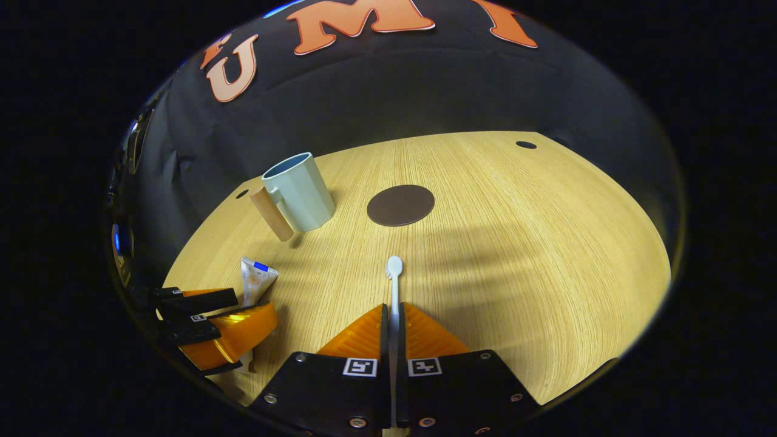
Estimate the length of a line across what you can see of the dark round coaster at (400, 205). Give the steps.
Real size ≈ 8.2 cm
Opposite edges: (367, 209), (434, 201)
Size in the image = √((434 − 367)² + (209 − 201)²) = 67 px
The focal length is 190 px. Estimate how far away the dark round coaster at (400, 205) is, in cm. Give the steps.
Distance from the camera = focal length × real size / size in the image = 190 × 8.2 / 67 = 23.3 cm
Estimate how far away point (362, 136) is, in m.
0.470
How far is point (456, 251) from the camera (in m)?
0.163
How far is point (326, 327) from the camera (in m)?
0.130
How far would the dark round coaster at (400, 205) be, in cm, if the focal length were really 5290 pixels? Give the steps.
Distance from the camera = focal length × real size / size in the image = 5290 × 8.2 / 67 = 647.4 cm
